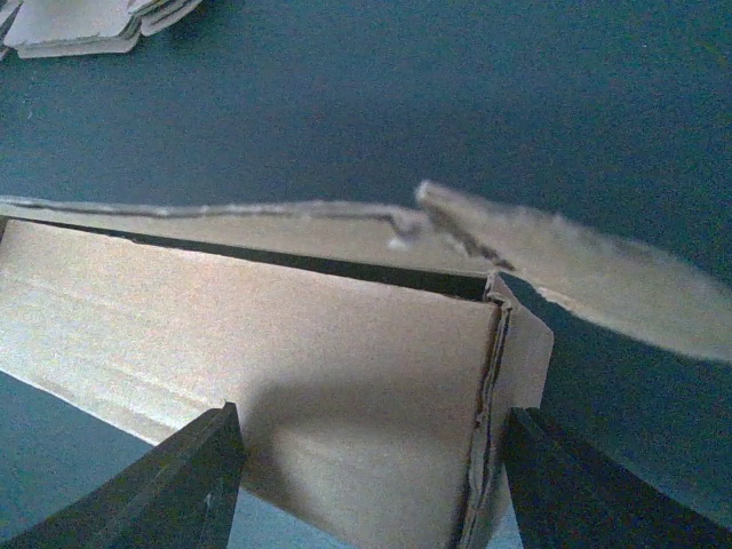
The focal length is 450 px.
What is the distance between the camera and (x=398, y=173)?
0.20 meters

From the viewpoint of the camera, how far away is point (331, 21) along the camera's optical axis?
232 mm

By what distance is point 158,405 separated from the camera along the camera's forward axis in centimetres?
10.9

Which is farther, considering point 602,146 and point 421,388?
point 602,146

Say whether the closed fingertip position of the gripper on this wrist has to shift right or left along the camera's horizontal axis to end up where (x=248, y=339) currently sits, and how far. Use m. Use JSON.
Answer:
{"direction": "left", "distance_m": 0.028}

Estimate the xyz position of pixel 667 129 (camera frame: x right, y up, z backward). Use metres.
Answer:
(0.106, 0.050, -0.153)

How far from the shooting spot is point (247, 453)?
93 millimetres

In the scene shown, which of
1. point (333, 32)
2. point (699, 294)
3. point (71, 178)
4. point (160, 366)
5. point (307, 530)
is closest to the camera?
point (160, 366)

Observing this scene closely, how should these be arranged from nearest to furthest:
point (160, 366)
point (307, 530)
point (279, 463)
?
point (279, 463) < point (160, 366) < point (307, 530)

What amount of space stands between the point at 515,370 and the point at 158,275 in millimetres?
91

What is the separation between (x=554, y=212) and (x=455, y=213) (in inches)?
1.45

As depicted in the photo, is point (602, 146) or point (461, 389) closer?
point (461, 389)

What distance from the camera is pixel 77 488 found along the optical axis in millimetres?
249

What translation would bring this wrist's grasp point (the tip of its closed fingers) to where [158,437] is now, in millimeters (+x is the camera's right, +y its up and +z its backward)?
(-52, -6, -11)

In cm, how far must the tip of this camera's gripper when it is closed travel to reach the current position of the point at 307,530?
11.6

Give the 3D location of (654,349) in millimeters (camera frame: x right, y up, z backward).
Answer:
(94, -24, -142)

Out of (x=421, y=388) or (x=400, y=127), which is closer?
(x=421, y=388)

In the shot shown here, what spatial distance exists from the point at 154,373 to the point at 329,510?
2.25 inches

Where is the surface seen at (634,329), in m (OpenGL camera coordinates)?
(0.090, -0.018, -0.146)

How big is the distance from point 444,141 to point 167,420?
0.486ft

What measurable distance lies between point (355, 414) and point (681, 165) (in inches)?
5.57

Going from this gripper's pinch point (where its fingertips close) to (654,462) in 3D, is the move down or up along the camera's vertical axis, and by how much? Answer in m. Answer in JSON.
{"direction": "down", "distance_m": 0.024}

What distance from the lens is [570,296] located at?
15.6 centimetres

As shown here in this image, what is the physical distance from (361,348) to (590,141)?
131mm

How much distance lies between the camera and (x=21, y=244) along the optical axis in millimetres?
156

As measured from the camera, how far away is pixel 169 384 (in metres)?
0.11

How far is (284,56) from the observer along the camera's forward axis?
0.794 ft
